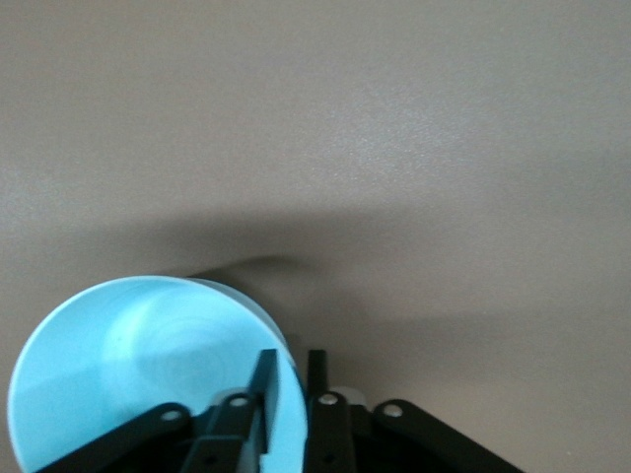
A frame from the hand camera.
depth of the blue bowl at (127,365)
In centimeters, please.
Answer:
18.7 centimeters
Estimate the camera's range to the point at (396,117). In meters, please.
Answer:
0.177 meters
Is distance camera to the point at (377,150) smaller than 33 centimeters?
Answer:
yes
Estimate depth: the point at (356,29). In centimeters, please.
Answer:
17.3 centimeters
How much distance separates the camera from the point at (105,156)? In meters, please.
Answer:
0.182 meters
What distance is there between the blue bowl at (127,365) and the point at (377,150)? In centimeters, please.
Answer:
16.0 centimeters
